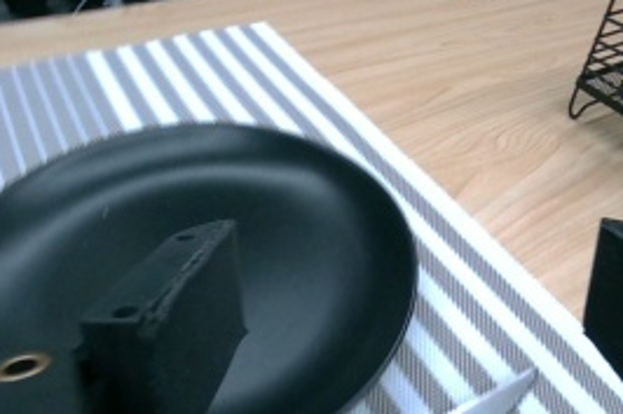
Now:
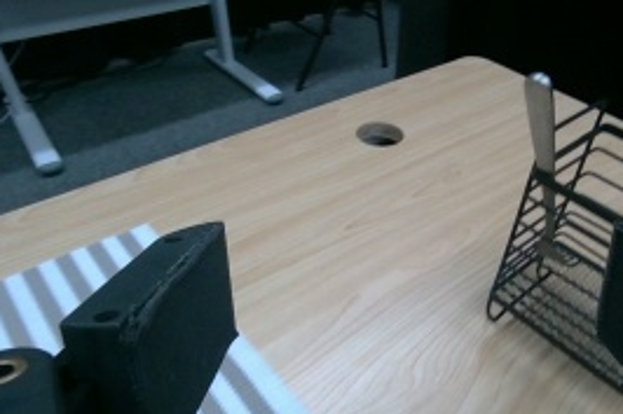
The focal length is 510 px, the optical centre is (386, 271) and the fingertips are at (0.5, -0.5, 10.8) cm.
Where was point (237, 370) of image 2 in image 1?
[340, 120]
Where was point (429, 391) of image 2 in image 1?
[511, 154]
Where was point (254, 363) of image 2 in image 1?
[357, 119]
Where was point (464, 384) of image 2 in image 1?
[543, 154]
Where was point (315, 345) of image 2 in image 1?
[410, 112]
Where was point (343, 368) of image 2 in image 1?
[434, 130]
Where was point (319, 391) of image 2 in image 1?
[414, 141]
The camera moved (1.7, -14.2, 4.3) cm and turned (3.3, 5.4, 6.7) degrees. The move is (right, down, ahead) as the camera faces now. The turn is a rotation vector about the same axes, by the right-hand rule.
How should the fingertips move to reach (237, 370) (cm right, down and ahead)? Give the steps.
Match in image 1: (340, 120)
Lens distortion: small
Without the rotation = (340, 120) rotated by (-3.3, -5.4, -6.7) degrees = (276, 159)
Shift in y = 159 − 370 = -211 px
Pixels from centre = 159 − 271 = -112 px
Depth = (focal length × move down − pixels from centre × move ahead) ÷ shift = (510 × (-14.2) − (-112) × 4.3) ÷ (-211) = (-7242 − (-481.6)) ÷ (-211) = -6760.4 ÷ (-211) = 32.0 cm
Right of the camera = (x − centre x) × depth ÷ focal length = (237 − 386) × 32.0 ÷ 510 = -9.3 cm
Down from the camera = (y − centre y) × depth ÷ focal length = (370 − 271) × 32.0 ÷ 510 = 6.2 cm
Offset = (right, down, depth) − fingertips = (-9.3, 6.2, 32.0) − (0.5, -0.5, 10.8) = (-9.8, 6.7, 21.2) cm
Would the fingertips close on that exact spot? no
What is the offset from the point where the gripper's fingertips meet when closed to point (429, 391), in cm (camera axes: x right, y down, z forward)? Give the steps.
Match in image 1: (511, 154)
Lens distortion: small
Without the rotation = (511, 154) rotated by (-3.3, -5.4, -6.7) degrees = (448, 176)
Shift in y = 176 − 391 = -215 px
Pixels from centre = 176 − 271 = -95 px
Depth = (focal length × move down − pixels from centre × move ahead) ÷ shift = (510 × (-14.2) − (-95) × 4.3) ÷ (-215) = (-7242 − (-408.5)) ÷ (-215) = -6833.5 ÷ (-215) = 31.8 cm
Right of the camera = (x − centre x) × depth ÷ focal length = (429 − 386) × 31.8 ÷ 510 = 2.7 cm
Down from the camera = (y − centre y) × depth ÷ focal length = (391 − 271) × 31.8 ÷ 510 = 7.5 cm
Offset = (right, down, depth) − fingertips = (2.7, 7.5, 31.8) − (0.5, -0.5, 10.8) = (2.2, 8.0, 21.0) cm
Would the fingertips close on that exact spot? no
